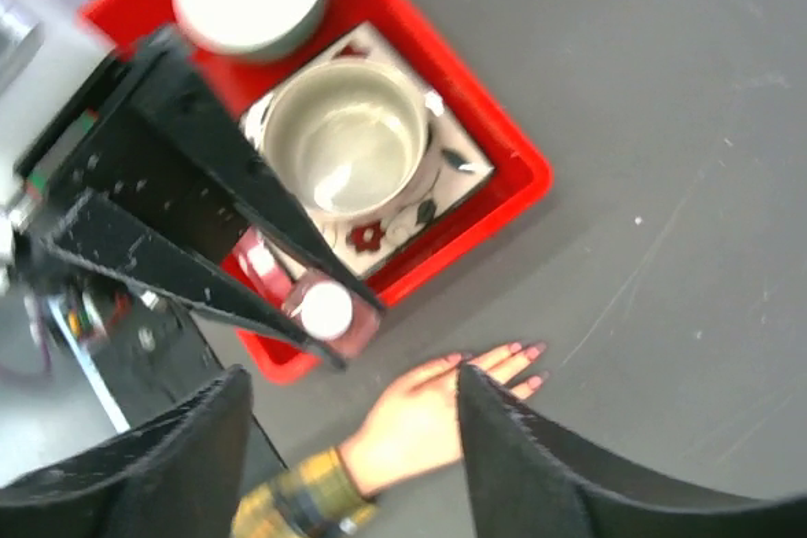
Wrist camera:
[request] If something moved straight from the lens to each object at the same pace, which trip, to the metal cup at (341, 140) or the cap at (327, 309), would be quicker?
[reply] The cap.
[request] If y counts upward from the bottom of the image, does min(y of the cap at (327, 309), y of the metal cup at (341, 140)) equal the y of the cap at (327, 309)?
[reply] Yes.
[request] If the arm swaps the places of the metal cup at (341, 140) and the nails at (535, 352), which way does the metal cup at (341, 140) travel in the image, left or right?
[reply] Right.
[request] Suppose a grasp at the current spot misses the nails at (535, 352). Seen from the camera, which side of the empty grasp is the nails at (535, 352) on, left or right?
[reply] Right.
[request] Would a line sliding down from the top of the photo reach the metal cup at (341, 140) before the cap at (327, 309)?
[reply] Yes.
